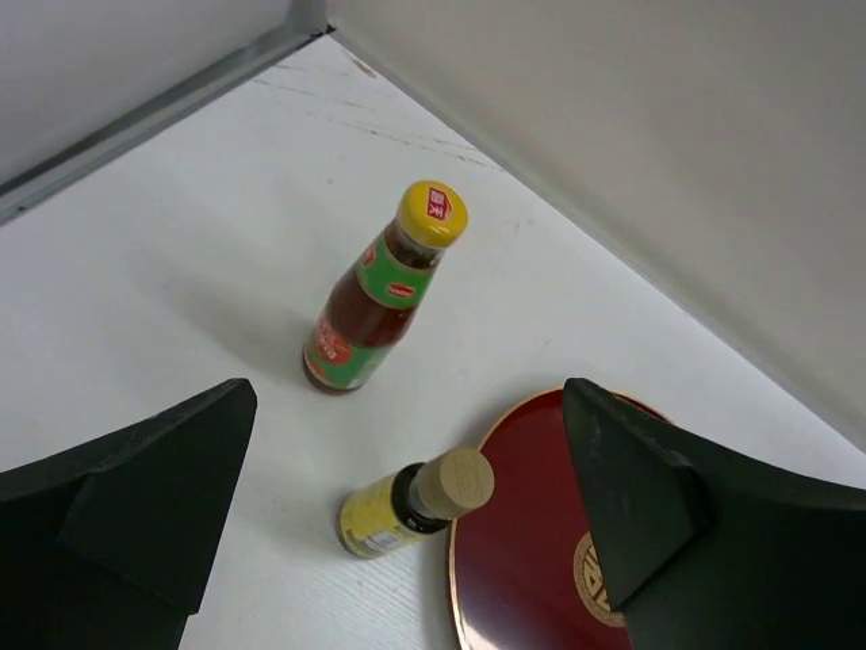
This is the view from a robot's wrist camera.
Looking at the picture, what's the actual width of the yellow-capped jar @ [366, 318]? 42 mm
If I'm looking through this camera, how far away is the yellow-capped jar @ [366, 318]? 299 mm
